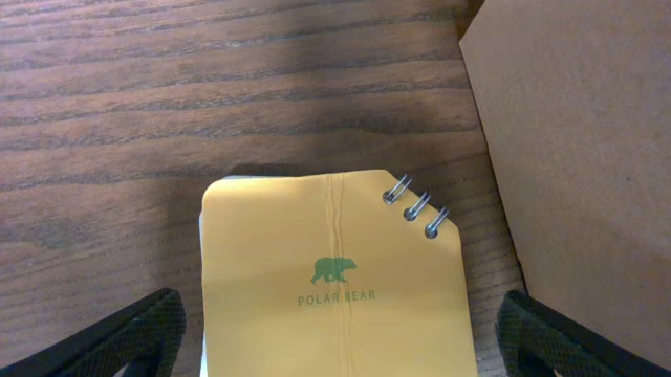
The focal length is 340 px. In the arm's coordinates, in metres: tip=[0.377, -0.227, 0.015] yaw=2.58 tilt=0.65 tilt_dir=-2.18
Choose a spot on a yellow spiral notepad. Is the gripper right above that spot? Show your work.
Yellow spiral notepad: pixel (330, 283)
Going straight down, the gripper lands at: (333, 305)
Gap right in the image ≈ -0.002 m
Gap up in the image ≈ 0.006 m
Image right, in the arm's axes = (cos(yaw), sin(yaw)) = (cos(2.58), sin(2.58)) = (-0.846, 0.533)
Image up, in the arm's axes = (-sin(yaw), cos(yaw)) = (-0.533, -0.846)
Move = gap right · image right + gap up · image up = -0.002 · (-0.846, 0.533) + 0.006 · (-0.533, -0.846) = (-0.002, -0.006) m
Goal = tip + move = (0.377, -0.227) + (-0.002, -0.006) = (0.375, -0.233) m
Distance to move = √((-0.002)² + (-0.006)²) = 0.006 m
Lined up (within 0.02 m)? 0.006 < 0.02, so yes
